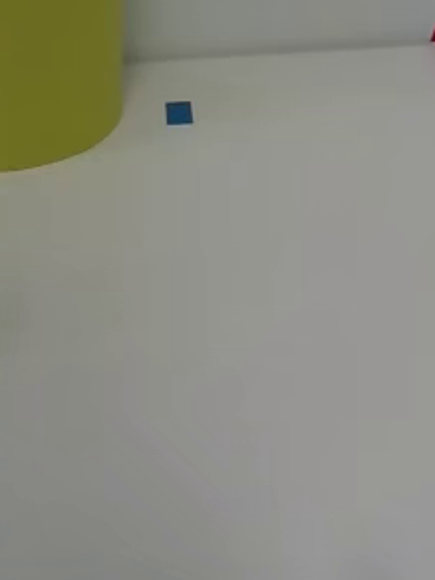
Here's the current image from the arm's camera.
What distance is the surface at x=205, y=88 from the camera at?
60.2 cm.
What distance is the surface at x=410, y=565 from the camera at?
26.9 cm.
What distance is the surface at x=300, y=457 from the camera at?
30.8 cm.
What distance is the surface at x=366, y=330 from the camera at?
36.9 cm.
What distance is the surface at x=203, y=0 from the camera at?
62.4 cm.
